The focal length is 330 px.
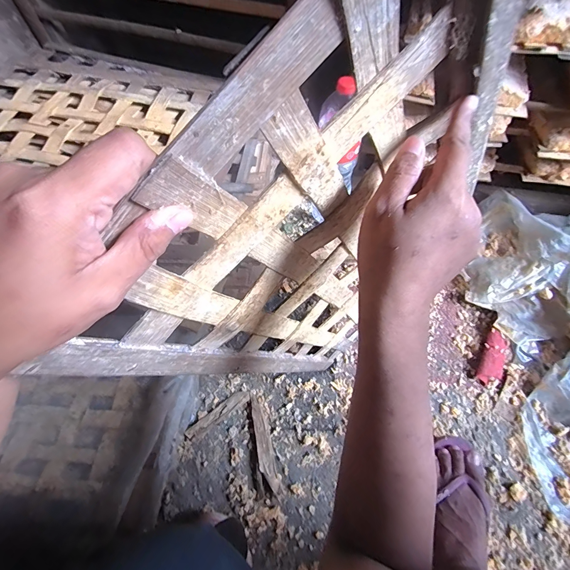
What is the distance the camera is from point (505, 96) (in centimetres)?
54.4

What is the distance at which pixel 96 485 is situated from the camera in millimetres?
484

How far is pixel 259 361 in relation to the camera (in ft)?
1.276

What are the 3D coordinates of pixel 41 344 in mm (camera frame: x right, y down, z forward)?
(-106, 26, 142)

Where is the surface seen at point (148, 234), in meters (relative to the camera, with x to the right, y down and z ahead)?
(-0.064, -0.024, 0.153)

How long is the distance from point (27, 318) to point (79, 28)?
1.016 metres

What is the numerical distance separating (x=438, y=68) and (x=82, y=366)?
1.024 ft

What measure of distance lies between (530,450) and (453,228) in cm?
59.0

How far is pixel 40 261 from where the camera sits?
0.406ft

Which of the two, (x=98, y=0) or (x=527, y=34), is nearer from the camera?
(x=527, y=34)

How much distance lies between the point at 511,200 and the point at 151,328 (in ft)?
2.533

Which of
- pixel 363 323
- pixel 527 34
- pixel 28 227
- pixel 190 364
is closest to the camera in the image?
pixel 28 227

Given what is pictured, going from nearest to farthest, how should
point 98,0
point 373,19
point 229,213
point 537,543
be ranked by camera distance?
point 373,19 < point 229,213 < point 537,543 < point 98,0

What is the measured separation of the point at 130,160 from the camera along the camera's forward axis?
0.133 m

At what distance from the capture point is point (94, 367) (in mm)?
214

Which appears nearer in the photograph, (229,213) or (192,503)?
(229,213)

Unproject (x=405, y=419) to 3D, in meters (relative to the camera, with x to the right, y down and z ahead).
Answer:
(0.087, 0.097, 0.234)

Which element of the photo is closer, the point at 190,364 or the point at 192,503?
the point at 190,364

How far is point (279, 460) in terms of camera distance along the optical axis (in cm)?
57.3

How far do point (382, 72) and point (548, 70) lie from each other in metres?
0.657

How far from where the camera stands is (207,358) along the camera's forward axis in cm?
30.3

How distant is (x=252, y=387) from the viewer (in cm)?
63.0

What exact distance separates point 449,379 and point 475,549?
0.263m
